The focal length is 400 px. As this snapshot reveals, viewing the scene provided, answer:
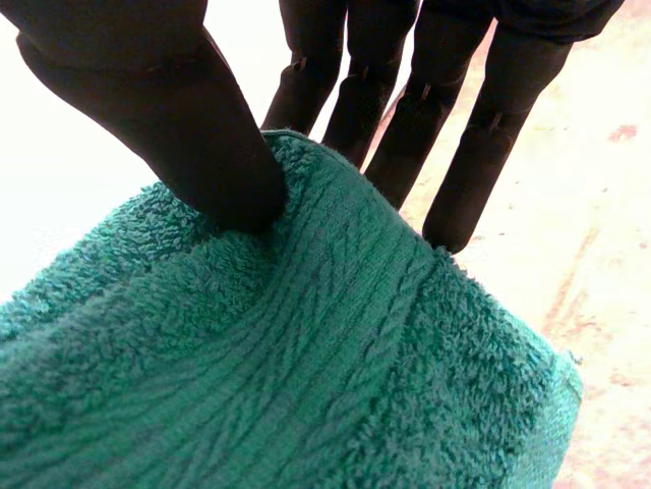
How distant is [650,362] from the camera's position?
1.746ft
